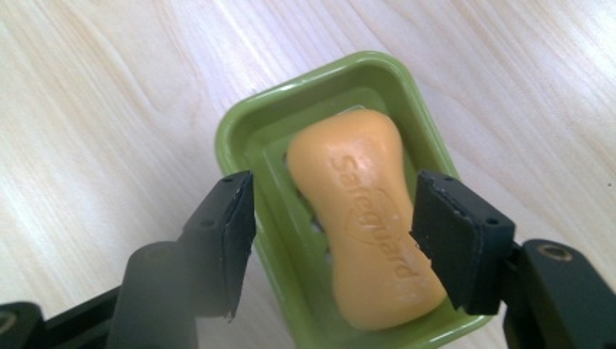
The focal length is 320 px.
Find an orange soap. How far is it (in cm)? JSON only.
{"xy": [345, 150], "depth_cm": 12.7}
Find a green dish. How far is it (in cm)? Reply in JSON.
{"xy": [366, 80], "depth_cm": 15.0}
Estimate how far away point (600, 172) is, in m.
0.17
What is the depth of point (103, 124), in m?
0.17
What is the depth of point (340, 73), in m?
0.14
